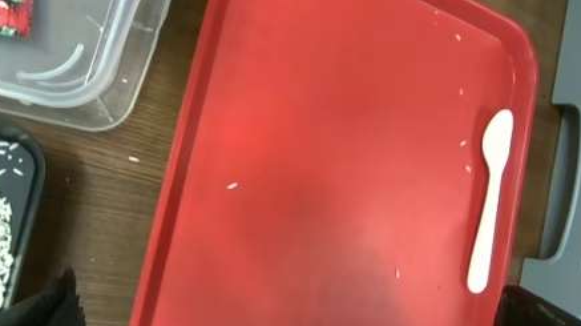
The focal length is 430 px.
how far is the red serving tray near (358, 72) in front of gripper along the direction its pointing Answer: 0.252 meters
Estimate the left/right move needed to align the gripper with the red serving tray. Answer: right 0.053 meters
